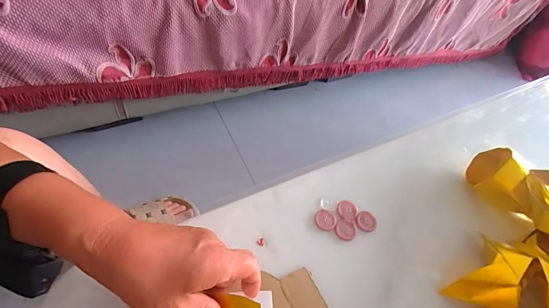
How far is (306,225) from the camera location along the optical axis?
36.1 centimetres

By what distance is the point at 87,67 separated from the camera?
2.055ft

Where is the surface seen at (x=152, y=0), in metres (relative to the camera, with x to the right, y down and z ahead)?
(-0.241, -0.306, 0.617)

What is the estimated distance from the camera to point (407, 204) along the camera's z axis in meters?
0.407

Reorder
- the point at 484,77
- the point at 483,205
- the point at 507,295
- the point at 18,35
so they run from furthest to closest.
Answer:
the point at 484,77 > the point at 18,35 > the point at 483,205 > the point at 507,295

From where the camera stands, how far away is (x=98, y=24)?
59.9cm

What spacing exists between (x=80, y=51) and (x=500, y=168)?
2.390 feet

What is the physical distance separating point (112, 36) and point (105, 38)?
0.53 inches

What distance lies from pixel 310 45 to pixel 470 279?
684 millimetres

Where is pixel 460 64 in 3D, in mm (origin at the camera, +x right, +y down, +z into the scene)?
(791, -382, 1324)

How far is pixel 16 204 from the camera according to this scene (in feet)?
0.724

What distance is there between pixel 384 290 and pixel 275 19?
622 mm

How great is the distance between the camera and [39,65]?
0.581 meters

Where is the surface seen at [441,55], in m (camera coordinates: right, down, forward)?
(0.630, -0.372, 1.175)

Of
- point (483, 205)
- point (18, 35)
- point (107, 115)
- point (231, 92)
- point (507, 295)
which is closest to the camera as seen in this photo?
point (507, 295)

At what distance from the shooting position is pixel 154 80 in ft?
2.369

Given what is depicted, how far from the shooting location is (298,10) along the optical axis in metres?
0.753

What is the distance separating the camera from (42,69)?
0.589 m

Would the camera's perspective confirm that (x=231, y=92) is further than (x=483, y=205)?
Yes

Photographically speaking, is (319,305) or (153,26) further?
(153,26)

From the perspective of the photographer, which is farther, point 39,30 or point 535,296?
point 39,30

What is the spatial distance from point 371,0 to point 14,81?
2.706 feet

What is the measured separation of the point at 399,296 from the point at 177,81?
647 millimetres
